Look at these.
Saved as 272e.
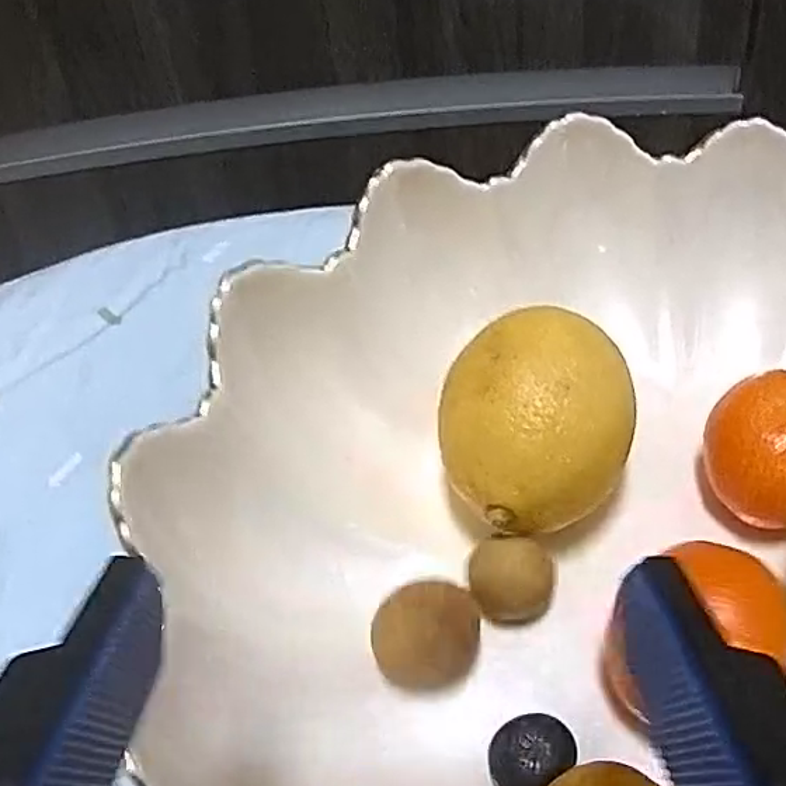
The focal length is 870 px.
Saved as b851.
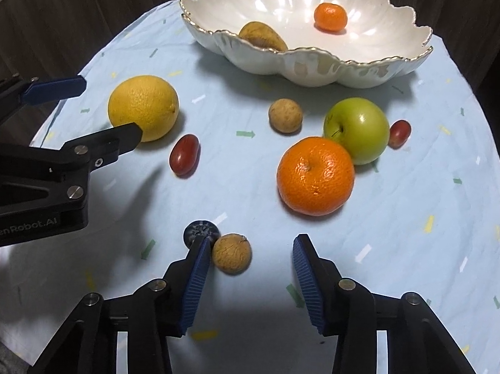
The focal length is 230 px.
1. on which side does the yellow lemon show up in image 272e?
Right
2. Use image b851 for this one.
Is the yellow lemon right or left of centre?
Left
